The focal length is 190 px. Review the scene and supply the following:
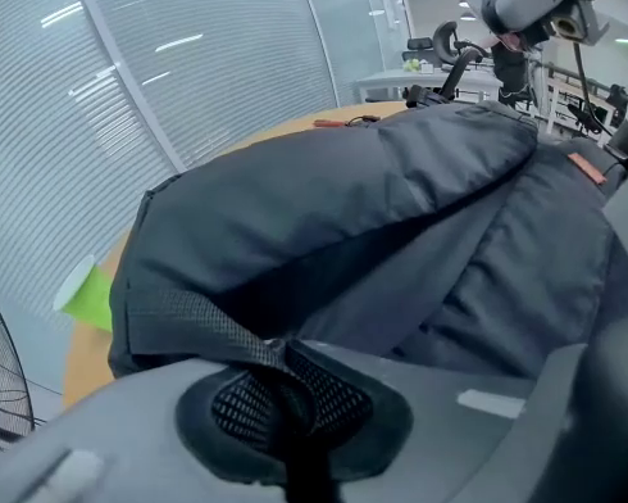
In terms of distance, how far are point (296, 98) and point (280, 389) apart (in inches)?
44.24

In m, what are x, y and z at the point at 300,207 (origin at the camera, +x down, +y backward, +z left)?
(-0.018, -0.079, 0.005)

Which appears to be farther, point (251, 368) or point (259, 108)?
point (259, 108)

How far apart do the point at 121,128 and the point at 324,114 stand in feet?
2.104

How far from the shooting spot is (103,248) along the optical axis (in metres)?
0.396

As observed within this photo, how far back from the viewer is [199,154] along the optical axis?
1.873 feet

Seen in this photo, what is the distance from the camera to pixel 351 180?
3.29 inches

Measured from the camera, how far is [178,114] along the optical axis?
0.461m

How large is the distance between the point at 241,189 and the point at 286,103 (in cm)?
99.1

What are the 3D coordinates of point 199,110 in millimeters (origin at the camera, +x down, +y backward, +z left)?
(-496, -509, 383)

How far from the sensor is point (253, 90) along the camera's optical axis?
2.082 feet

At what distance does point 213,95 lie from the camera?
52.4 centimetres

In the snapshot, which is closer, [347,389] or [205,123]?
[347,389]

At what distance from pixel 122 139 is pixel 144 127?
0.077 m

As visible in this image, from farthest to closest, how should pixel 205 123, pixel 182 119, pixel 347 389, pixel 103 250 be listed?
pixel 205 123 > pixel 182 119 > pixel 103 250 > pixel 347 389

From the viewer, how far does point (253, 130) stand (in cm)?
70.7

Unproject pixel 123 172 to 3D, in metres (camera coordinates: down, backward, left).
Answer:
(-0.243, -0.391, 0.564)

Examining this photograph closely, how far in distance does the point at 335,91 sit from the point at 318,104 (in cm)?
22.1

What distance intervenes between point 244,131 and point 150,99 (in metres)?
0.374

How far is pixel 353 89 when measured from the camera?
3.851 ft

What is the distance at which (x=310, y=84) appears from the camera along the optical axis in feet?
2.818

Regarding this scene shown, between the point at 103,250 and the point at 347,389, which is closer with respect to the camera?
the point at 347,389

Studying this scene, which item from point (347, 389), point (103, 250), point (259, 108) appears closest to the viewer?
point (347, 389)
